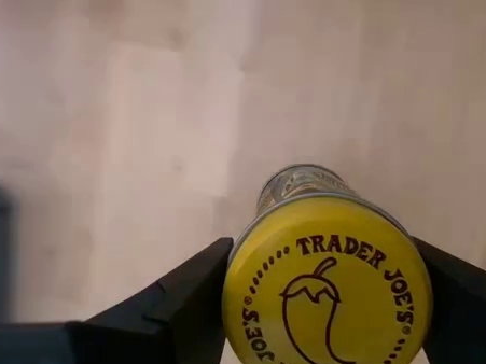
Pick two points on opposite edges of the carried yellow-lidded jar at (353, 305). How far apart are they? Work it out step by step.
Real size ≈ 4.7 cm
Edge pixels: (234, 246), (422, 339)
Apparent size = sqrt((422 - 234)^2 + (339 - 246)^2) = 210 px
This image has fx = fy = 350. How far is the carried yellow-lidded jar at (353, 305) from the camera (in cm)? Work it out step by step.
Distance = focal length * real size / apparent size = 350 * 4.7 / 210 = 7.8 cm
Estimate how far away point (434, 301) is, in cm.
8.1
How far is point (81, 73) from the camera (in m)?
0.247
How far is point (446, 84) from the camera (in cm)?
23.7
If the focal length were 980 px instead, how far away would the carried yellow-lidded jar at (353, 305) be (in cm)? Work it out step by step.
Distance = focal length * real size / apparent size = 980 * 4.7 / 210 = 21.9 cm
